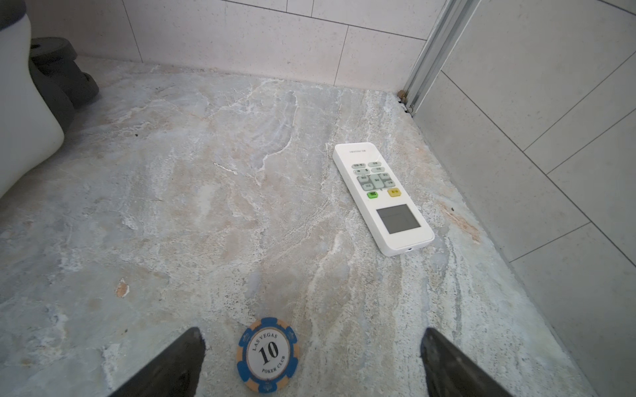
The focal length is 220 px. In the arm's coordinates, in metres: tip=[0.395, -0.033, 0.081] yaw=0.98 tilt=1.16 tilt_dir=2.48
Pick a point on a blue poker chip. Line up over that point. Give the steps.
Blue poker chip: pixel (268, 352)
Spot straight below the gripper: (286, 366)
Error right in the picture ≈ -0.012 m
Error up in the picture ≈ 0.007 m
Picture right, in the arm's axes = (cos(yaw), sin(yaw)) = (cos(0.98), sin(0.98)) = (0.557, 0.830)
Picture up, in the arm's axes = (-sin(yaw), cos(yaw)) = (-0.830, 0.557)
Move = error right × picture right + error up × picture up = -0.012 × (0.557, 0.830) + 0.007 × (-0.830, 0.557) = (-0.012, -0.006) m
Goal = tip + move = (0.395, -0.033) + (-0.012, -0.006) = (0.383, -0.039) m
Distance to move = √((-0.012)² + (-0.006)²) = 0.013 m
Already lined up (within 0.02 m)? 0.013 < 0.02, so yes
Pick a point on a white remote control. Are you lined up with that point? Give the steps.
White remote control: pixel (398, 226)
Spot straight below the gripper: (286, 366)
Error right in the picture ≈ 0.099 m
Error up in the picture ≈ 0.104 m
Picture right, in the arm's axes = (cos(yaw), sin(yaw)) = (cos(0.98), sin(0.98)) = (0.557, 0.830)
Picture up, in the arm's axes = (-sin(yaw), cos(yaw)) = (-0.830, 0.557)
Move = error right × picture right + error up × picture up = 0.099 × (0.557, 0.830) + 0.104 × (-0.830, 0.557) = (-0.031, 0.140) m
Goal = tip + move = (0.395, -0.033) + (-0.031, 0.140) = (0.364, 0.107) m
Distance to move = √((-0.031)² + 0.140²) = 0.143 m
Lined up (within 0.02 m)? 0.143 ≥ 0.02, so no
